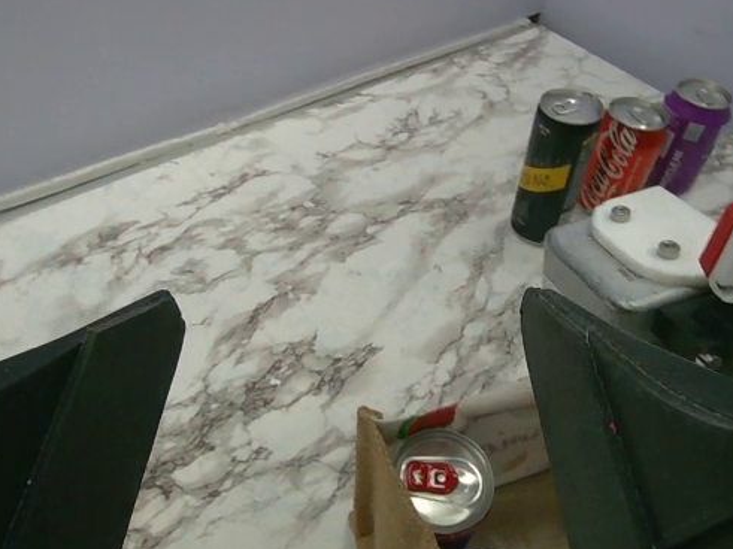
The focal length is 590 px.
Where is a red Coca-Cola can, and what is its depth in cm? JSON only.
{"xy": [633, 133], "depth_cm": 53.4}
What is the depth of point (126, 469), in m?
0.12
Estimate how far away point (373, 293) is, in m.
0.53
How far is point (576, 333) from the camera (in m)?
0.11
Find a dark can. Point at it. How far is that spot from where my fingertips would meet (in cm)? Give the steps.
Where the fingertips would meet: at (350, 303), depth ≈ 14.9 cm
Dark can: at (444, 469), depth ≈ 29.2 cm
Ahead = object depth - fingertip depth = 29.2 - 14.9 = 14.3 cm
Right of the fingertips ≈ 4.0 cm
Down from the fingertips ≈ 10.1 cm
Total distance = √(ahead² + right² + down²) = √(14.3² + 4.0² + 10.1²) = 18.0 cm
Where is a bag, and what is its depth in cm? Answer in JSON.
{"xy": [524, 527], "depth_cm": 39.3}
